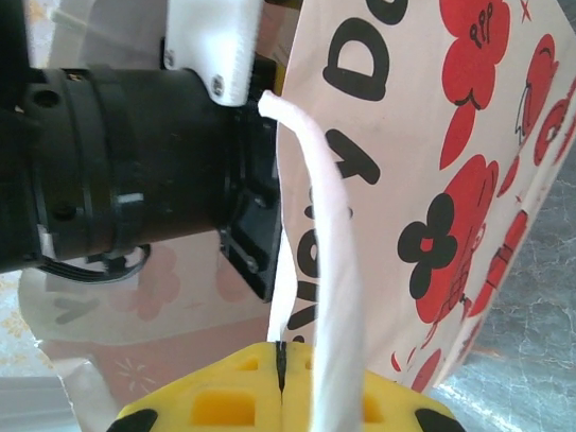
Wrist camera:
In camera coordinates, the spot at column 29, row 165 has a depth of 9 cm.
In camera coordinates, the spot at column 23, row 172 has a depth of 9 cm.
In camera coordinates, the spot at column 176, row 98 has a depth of 12 cm.
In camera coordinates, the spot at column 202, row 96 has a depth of 12 cm.
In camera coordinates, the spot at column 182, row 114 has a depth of 12 cm.
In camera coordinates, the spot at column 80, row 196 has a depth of 11 cm.
